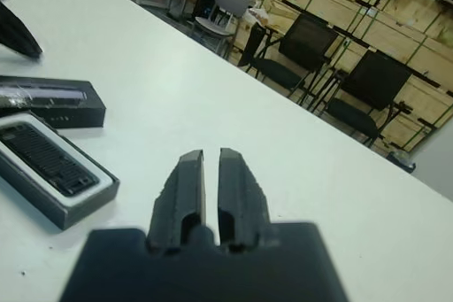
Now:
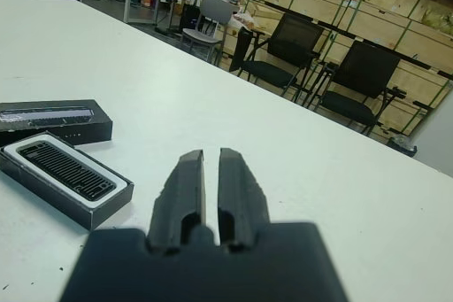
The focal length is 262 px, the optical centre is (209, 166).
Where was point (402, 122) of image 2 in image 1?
[404, 138]
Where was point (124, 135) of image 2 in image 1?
[117, 123]
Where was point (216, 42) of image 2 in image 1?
[228, 34]
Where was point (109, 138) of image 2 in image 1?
[100, 125]
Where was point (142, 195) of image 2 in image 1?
[127, 194]
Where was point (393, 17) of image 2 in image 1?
[409, 30]
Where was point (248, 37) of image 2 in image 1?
[260, 34]
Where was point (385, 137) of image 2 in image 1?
[385, 151]
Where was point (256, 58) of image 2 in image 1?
[266, 56]
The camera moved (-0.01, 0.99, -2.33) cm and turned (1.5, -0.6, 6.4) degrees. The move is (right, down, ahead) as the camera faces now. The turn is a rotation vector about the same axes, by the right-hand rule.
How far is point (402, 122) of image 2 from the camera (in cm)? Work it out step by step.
Match in image 1: (404, 138)
Lens distortion: small
Corrected for the turn = (404, 138) rotated by (-1.5, 0.6, -6.4) degrees = (404, 123)
Parallax in x = 404 - 402 = 2 px, too small to triangulate
Depth by eye: about 231.5 cm
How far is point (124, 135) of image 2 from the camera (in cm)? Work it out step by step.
Match in image 1: (117, 123)
Lens distortion: small
Corrected for the turn = (117, 123) rotated by (-1.5, 0.6, -6.4) degrees = (117, 140)
Parallax in x = 117 - 124 = -7 px, too small to triangulate
Depth by eye: about 32.0 cm
